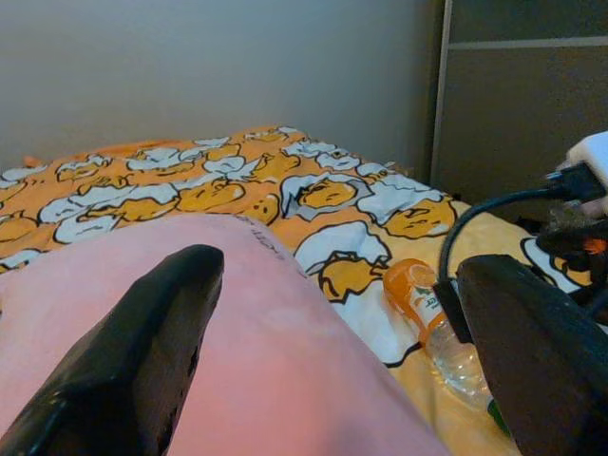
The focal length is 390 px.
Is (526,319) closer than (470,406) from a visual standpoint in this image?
Yes

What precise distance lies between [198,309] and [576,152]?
21.4 centimetres

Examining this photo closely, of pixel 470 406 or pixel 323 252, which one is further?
pixel 323 252

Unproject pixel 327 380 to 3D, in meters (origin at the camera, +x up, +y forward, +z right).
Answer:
(-0.075, 0.192, 0.009)

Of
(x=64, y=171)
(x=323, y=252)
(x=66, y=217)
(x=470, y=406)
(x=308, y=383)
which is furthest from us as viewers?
(x=64, y=171)

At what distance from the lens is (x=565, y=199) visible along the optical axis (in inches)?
7.94

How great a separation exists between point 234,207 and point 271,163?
23.7 cm

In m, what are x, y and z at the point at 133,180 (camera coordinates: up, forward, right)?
(0.111, 0.886, -0.399)

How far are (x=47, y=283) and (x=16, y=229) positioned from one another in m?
0.541

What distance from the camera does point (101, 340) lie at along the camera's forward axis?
0.206 feet

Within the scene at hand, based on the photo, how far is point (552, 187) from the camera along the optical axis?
0.203 meters

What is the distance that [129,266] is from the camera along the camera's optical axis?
0.884 ft

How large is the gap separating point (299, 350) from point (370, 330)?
0.617 feet

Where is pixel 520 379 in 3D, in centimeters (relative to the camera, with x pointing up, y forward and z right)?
(-2.9, 7.5, 4.1)

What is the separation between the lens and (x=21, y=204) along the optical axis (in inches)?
31.51

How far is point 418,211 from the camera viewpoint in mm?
610

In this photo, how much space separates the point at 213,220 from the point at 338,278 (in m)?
0.172

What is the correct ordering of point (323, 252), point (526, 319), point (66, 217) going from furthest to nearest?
point (66, 217) > point (323, 252) > point (526, 319)

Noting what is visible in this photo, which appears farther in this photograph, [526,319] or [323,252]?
[323,252]

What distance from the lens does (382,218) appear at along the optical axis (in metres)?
0.592

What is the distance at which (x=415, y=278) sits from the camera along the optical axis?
390mm

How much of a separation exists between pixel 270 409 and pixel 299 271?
14.7 centimetres

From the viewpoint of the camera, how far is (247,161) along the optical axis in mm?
946
